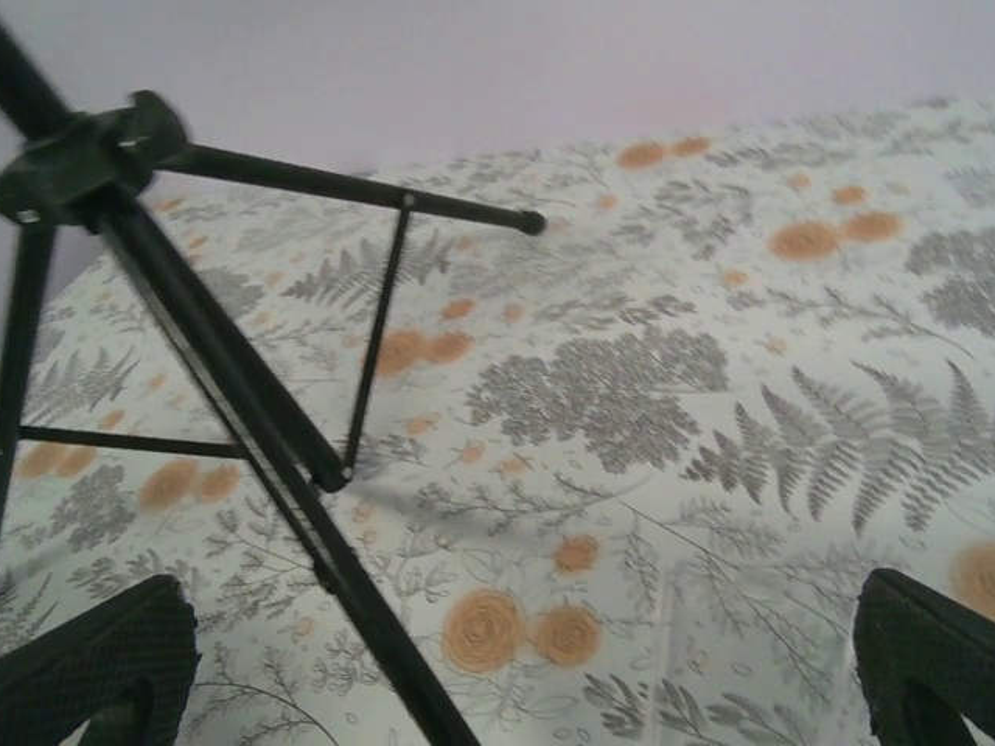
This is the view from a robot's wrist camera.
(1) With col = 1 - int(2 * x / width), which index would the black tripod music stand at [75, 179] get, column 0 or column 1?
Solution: column 1
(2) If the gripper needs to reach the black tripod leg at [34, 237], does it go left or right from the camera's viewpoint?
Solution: left
